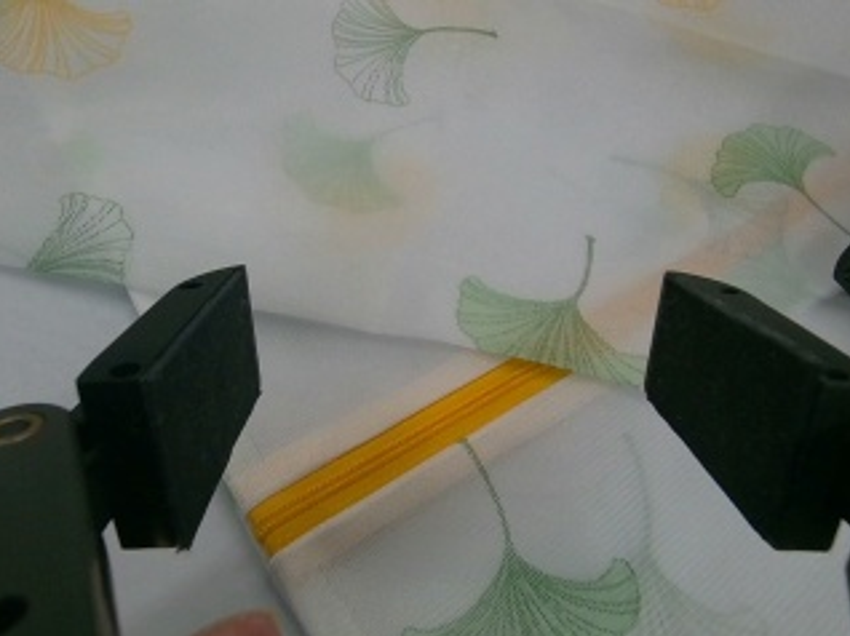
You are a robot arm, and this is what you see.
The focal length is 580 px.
Input: What's the depth to the orange zipper seen at [410, 447]?
A) 4.5 cm
B) 14.4 cm
C) 8.1 cm
D) 2.5 cm
Output: B) 14.4 cm
Input: What's the real length of the orange zipper seen at [410, 447], longest dimension?
A) 16.1 cm
B) 4.3 cm
C) 8.3 cm
Output: C) 8.3 cm
Input: For my lab report, what is the width of the orange zipper seen at [410, 447]?
Output: 1.2 cm
